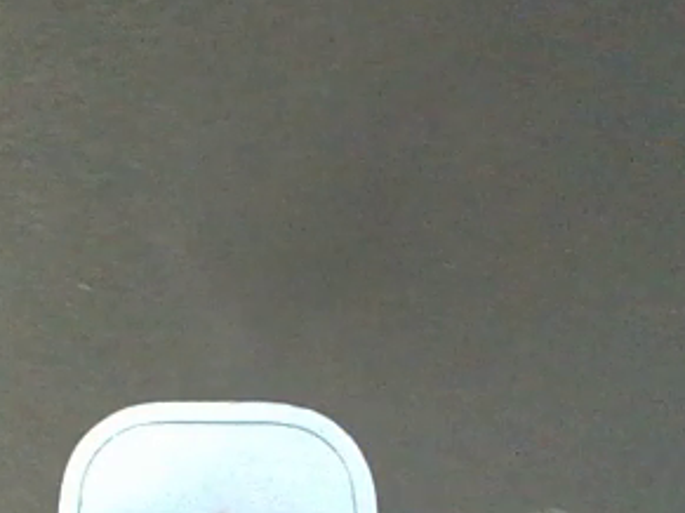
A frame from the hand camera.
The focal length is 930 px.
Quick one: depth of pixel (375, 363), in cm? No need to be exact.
Maybe 16 centimeters.
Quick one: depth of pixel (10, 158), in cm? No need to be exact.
Maybe 13 centimeters.
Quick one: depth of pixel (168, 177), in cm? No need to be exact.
Maybe 14 centimeters.
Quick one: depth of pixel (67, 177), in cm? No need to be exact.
Maybe 13 centimeters.
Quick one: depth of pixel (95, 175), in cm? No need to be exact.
Maybe 13 centimeters.
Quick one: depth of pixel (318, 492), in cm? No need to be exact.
Maybe 8 centimeters.
